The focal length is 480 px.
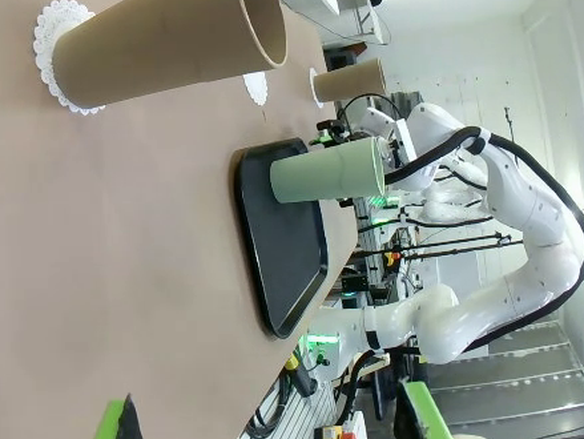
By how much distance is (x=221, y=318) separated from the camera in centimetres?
51.5

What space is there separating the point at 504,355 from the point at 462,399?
727mm

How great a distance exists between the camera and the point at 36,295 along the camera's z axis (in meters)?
0.28

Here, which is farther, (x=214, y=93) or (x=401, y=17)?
(x=401, y=17)

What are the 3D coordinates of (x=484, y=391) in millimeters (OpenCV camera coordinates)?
(1879, 1656, 4222)

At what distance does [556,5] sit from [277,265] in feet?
13.84

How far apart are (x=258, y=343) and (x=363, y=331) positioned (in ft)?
2.05

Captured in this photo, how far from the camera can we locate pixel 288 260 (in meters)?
0.73

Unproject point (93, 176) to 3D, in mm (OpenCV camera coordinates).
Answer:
(-152, -34, 350)

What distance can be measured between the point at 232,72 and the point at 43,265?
178mm

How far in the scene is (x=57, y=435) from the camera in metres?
0.27

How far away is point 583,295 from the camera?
4155mm

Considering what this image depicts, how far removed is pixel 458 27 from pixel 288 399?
385.5 centimetres

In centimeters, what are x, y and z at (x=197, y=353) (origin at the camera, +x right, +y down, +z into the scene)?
(-9.2, 13.1, 45.6)

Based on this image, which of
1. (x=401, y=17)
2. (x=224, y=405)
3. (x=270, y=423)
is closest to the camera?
(x=224, y=405)

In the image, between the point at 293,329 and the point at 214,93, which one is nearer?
the point at 214,93

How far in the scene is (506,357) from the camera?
14.796 ft

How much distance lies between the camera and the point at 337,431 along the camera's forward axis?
1210 millimetres

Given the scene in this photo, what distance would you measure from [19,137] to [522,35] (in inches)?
175.83

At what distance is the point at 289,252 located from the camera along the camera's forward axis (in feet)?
2.42

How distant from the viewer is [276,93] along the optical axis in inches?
31.54

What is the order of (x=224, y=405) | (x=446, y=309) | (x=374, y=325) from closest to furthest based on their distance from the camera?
1. (x=224, y=405)
2. (x=446, y=309)
3. (x=374, y=325)

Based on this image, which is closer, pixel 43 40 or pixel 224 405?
pixel 43 40
